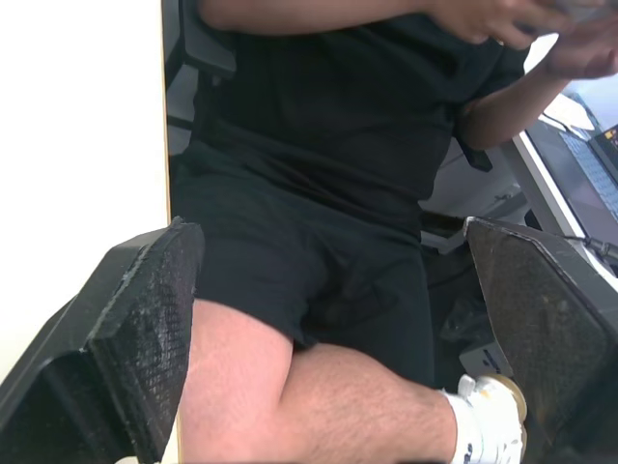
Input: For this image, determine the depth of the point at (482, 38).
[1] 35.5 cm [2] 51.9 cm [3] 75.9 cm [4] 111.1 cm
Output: 1
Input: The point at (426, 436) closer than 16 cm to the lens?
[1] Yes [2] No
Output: 2
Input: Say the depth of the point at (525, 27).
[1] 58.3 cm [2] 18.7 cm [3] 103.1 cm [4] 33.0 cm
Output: 4
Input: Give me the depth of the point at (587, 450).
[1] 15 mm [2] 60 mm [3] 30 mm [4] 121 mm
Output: 2
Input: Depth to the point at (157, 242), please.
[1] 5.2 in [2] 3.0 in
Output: 2
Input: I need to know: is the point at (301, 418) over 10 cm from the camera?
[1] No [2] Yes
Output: 2
